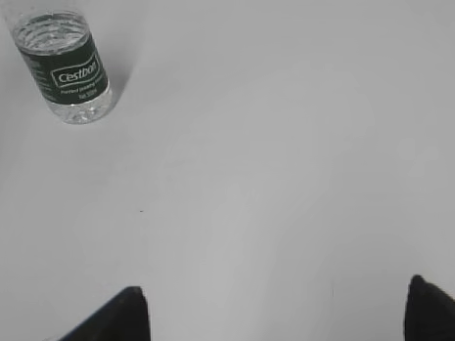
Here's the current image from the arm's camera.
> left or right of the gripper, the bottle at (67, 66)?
My answer: left.
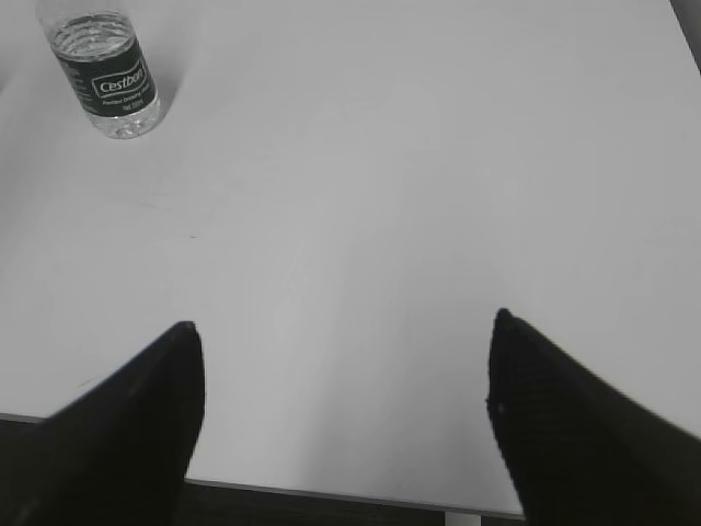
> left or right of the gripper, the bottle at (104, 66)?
My answer: left.
